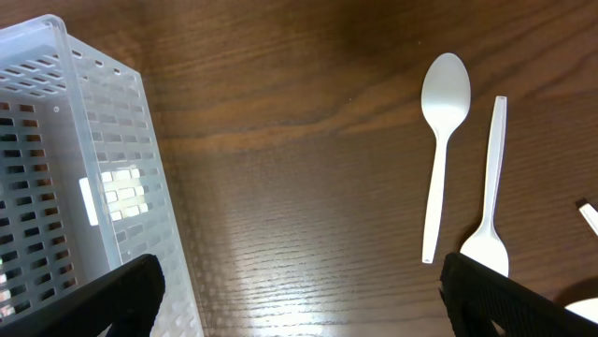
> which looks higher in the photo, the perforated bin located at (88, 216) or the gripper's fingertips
The perforated bin located at (88, 216)
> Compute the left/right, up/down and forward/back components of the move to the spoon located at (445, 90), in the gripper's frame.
11.6 cm to the right / 2.8 cm up / 17.0 cm forward
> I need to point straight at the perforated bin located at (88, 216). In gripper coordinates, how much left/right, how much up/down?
19.6 cm to the left / 8.8 cm down
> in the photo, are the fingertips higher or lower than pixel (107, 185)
Lower
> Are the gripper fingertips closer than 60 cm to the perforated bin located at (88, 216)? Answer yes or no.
Yes
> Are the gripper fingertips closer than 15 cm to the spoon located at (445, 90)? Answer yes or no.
No
